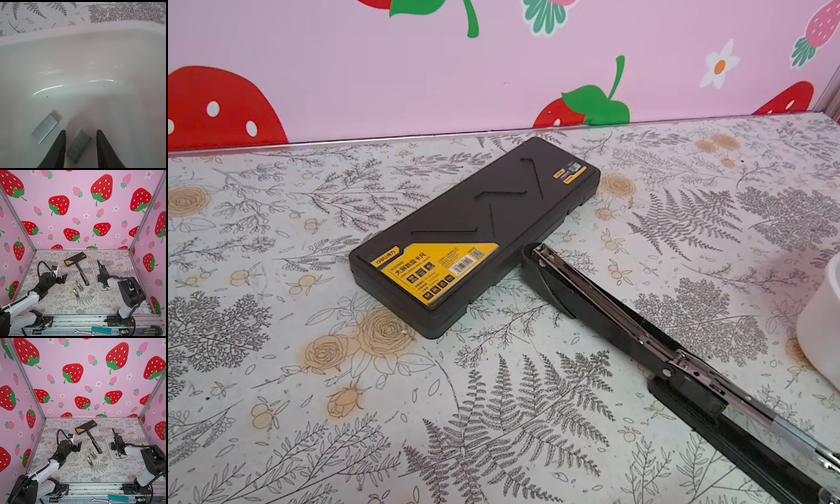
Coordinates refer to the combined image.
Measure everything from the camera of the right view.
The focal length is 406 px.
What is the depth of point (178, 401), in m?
0.245
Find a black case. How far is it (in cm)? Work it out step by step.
Pixel: (477, 235)
Endpoints: (445, 191), (514, 267)
Apparent span = √((514 − 445)² + (267 − 191)²) = 103 px
Real span ≈ 9.3 cm
Depth = focal length × real span ÷ apparent span = 406 × 9.3 ÷ 103 = 36.7 cm
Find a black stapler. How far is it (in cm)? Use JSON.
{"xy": [703, 378], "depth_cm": 27.8}
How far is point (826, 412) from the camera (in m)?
0.309
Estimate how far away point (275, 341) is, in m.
0.279
